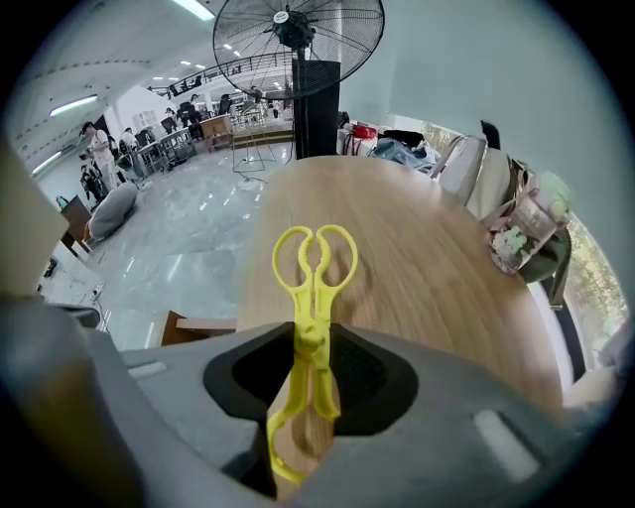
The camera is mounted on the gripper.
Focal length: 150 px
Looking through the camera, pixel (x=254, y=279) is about 17.0 cm away.
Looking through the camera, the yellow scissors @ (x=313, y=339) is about 10.1 cm away.
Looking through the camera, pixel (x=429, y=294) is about 14.9 cm away.
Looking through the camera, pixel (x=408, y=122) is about 67.2 cm away.
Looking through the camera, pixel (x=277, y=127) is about 289.3 cm away.
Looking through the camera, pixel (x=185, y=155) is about 287.3 cm away.
